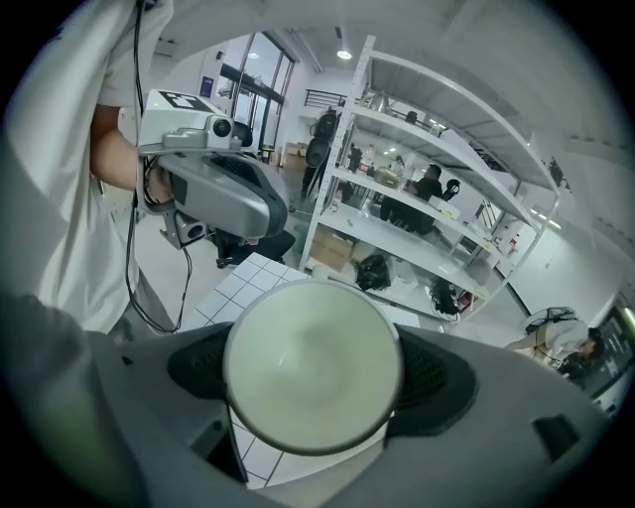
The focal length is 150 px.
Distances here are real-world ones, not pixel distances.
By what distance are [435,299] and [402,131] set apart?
1.692m

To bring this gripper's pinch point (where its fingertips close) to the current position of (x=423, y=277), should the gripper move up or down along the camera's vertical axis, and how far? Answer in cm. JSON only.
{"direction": "down", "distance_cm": 28.1}

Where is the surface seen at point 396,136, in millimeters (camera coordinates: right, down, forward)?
(646, -945, 947)

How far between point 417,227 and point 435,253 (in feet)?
2.099

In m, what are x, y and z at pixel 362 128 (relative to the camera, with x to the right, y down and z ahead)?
(0.412, -1.117, 1.083)

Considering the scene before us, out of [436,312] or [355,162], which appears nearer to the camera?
[355,162]

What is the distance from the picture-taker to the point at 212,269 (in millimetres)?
1320

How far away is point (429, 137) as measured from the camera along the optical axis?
65.7cm

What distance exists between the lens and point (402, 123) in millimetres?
667

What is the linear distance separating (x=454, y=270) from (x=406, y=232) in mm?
662

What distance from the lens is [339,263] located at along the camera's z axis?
1.376 meters

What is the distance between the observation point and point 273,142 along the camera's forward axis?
5370 mm

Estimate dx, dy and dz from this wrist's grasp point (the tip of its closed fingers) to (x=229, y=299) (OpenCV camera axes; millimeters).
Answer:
(-214, 65, 232)

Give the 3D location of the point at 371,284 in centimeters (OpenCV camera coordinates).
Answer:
(51.7, 29.9, 134.6)

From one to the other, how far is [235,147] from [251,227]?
122mm

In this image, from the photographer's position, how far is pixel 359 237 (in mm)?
1134

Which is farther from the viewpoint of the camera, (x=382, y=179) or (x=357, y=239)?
(x=357, y=239)

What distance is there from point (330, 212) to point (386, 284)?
2.734ft

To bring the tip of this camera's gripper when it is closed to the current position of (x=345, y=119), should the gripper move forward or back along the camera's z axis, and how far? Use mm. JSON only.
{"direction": "forward", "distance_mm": 634}

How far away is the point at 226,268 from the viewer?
1.378 m

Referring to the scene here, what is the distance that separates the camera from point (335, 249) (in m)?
1.319

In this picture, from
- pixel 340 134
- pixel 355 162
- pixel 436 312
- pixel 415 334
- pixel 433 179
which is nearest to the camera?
pixel 415 334

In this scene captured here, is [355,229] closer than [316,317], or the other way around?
[316,317]

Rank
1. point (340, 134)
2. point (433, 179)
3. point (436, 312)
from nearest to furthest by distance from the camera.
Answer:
point (340, 134), point (436, 312), point (433, 179)

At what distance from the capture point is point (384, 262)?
4.541 ft

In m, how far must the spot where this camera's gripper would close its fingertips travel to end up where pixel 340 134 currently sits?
1.076

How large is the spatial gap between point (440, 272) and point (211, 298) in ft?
5.036
